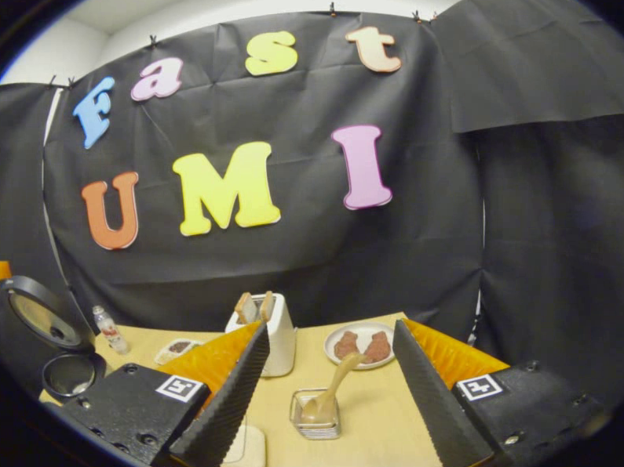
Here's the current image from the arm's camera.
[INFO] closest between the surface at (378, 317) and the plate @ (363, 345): The plate @ (363, 345)
